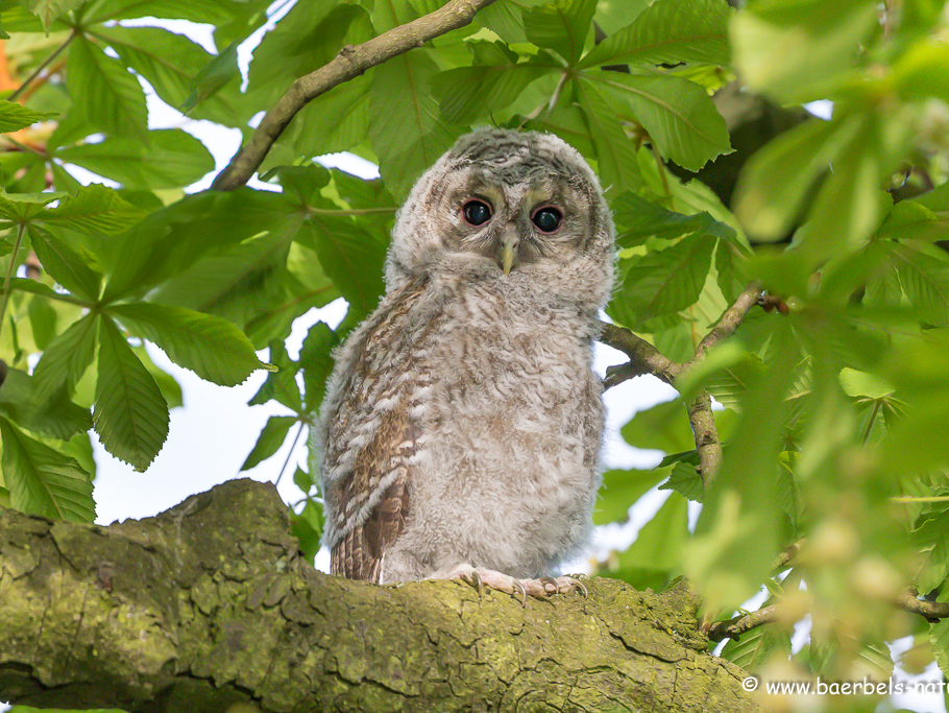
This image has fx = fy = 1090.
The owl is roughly 161 mm across.
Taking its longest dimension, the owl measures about 271 mm.
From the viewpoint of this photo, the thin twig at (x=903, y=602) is 519 mm away.
